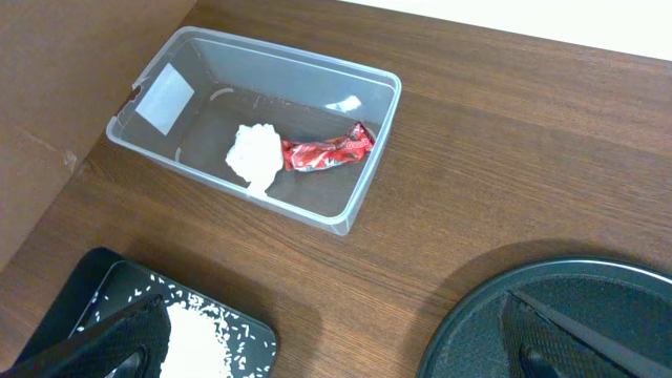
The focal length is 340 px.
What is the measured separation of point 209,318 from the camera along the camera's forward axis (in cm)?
39.5

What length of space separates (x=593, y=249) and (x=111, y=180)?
63.1 centimetres

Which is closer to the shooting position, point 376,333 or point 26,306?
point 376,333

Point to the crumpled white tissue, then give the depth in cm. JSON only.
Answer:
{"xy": [254, 158], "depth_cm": 44.4}

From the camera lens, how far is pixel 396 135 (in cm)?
46.2

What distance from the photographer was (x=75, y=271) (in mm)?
402

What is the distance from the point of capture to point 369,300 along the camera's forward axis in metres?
0.384

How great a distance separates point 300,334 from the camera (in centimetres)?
38.0

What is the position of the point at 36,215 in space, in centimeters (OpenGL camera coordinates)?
(-42.7, -3.6, -47.8)

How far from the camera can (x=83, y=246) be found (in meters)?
0.458

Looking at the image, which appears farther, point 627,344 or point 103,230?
point 103,230

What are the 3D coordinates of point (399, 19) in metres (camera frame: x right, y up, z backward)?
(0.099, 0.274, -0.543)

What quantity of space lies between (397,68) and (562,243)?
1.038ft

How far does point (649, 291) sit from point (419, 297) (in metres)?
0.232

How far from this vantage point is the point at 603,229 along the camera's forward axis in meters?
0.382

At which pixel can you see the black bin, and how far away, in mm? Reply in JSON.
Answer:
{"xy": [244, 338], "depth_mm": 382}

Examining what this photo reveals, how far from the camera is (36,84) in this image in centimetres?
43.2

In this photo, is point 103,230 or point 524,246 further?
point 103,230

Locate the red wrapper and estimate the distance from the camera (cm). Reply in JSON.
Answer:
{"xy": [328, 150], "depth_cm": 43.0}

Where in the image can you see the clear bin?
(158, 86)

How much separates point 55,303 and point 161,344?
0.417 metres
